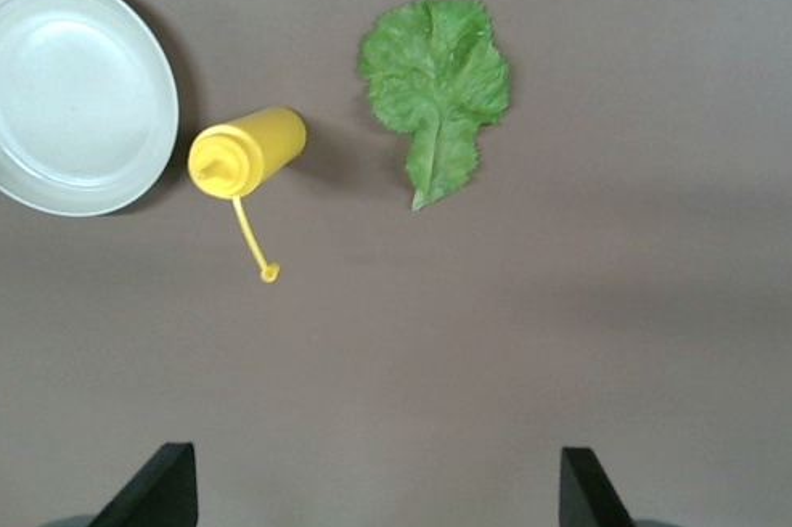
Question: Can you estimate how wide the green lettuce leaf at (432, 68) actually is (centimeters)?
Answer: 11.0cm

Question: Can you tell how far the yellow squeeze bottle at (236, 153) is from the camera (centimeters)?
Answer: 39.9cm

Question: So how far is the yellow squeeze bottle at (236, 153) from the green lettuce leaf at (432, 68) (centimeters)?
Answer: 18.2cm

